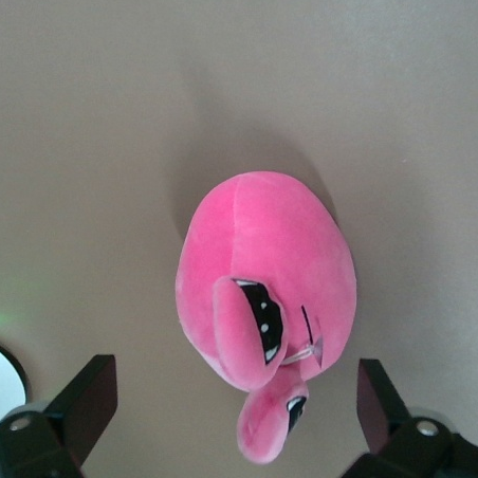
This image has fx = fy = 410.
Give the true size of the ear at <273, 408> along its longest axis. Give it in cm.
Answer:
Approx. 6.1 cm
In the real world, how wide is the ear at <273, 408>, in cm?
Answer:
Approx. 3.3 cm
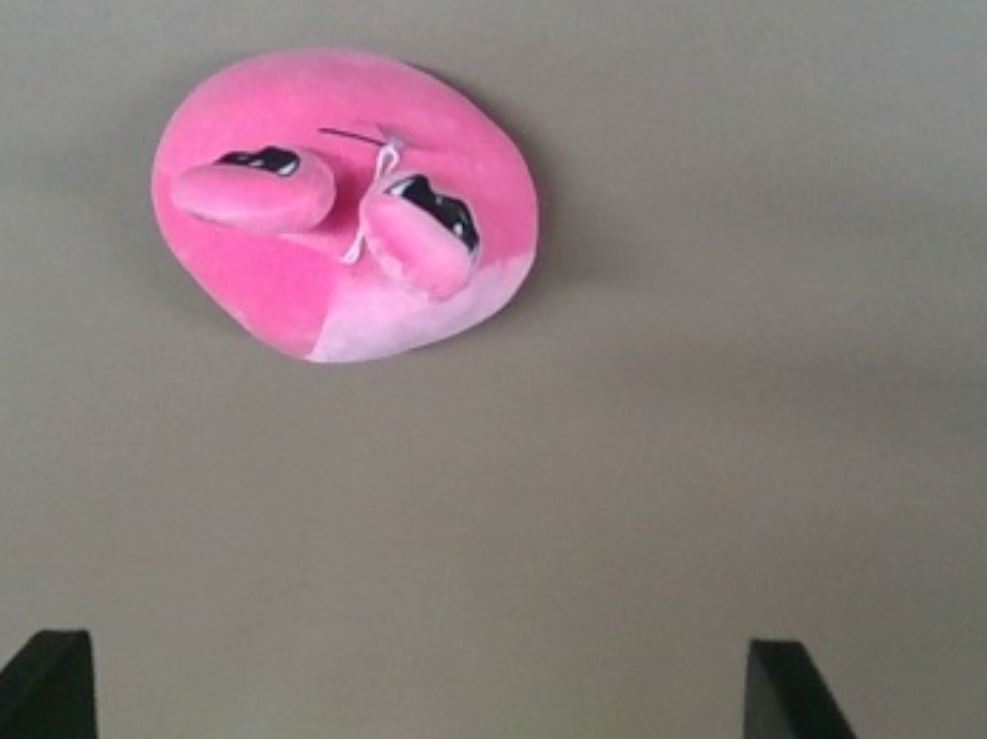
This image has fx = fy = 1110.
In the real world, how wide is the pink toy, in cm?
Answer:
Approx. 16.6 cm
